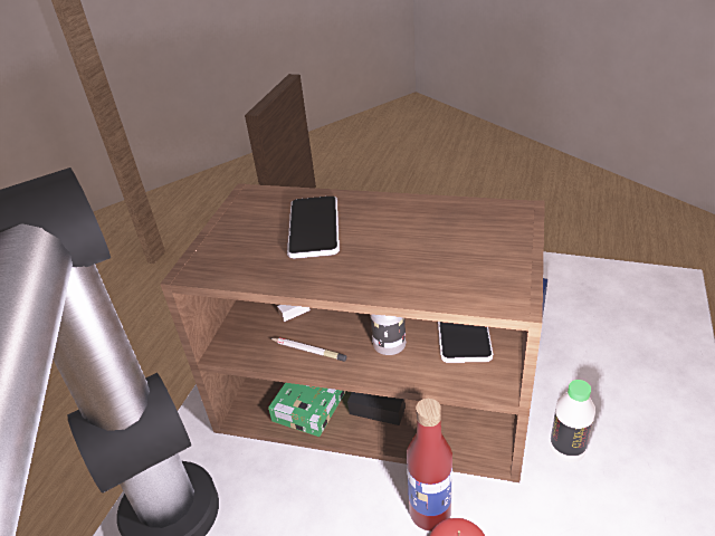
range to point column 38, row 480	206.5 centimetres
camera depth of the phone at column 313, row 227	89.6 centimetres
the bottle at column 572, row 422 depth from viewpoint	87.5 centimetres
